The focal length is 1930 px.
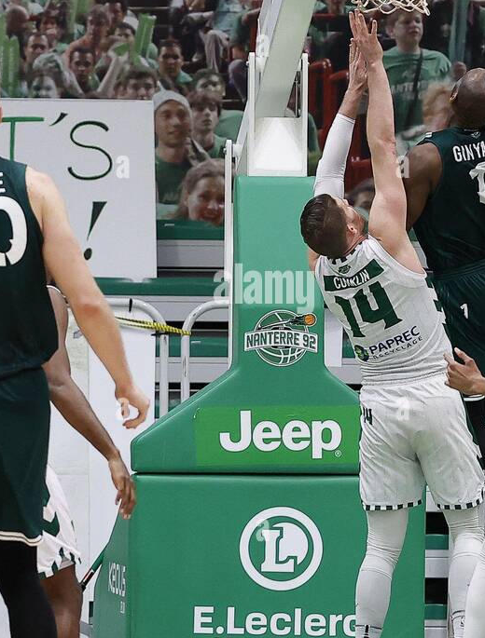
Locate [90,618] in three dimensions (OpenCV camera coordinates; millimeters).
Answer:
(-865, 1714, 11030)

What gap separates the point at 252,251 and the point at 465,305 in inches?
52.0

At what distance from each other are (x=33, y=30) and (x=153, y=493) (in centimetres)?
926

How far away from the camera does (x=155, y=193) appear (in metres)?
16.4

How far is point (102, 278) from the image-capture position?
15.3 metres

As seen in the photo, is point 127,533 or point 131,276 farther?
point 131,276

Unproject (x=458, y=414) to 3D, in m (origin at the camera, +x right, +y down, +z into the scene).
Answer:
(0.91, 0.41, 8.14)

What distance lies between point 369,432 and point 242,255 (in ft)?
5.46

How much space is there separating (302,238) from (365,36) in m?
1.51

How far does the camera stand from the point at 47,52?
17.8 meters

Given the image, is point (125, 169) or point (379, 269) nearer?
point (379, 269)

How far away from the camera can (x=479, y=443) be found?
8914 millimetres

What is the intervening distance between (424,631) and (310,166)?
26.7 feet

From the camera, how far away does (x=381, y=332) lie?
8127 millimetres

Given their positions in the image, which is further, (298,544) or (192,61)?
(192,61)

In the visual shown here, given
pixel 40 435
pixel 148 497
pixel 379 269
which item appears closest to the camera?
pixel 40 435

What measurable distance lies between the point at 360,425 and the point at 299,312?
658 millimetres

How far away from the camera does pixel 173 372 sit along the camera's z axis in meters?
15.2

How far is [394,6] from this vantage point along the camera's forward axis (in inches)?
354

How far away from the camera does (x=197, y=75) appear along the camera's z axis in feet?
58.4

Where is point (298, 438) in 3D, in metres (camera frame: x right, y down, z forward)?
(0.28, 0.58, 9.45)

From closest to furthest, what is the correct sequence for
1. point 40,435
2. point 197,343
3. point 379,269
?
point 40,435, point 379,269, point 197,343

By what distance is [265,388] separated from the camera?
9.48 meters
